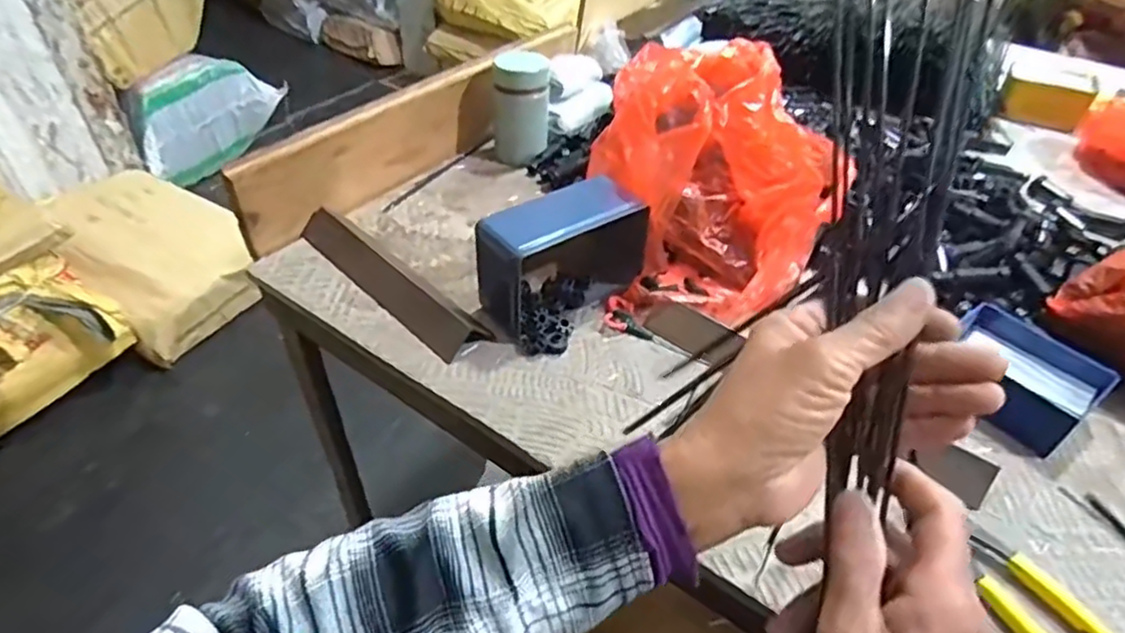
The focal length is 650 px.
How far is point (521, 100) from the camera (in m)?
0.735
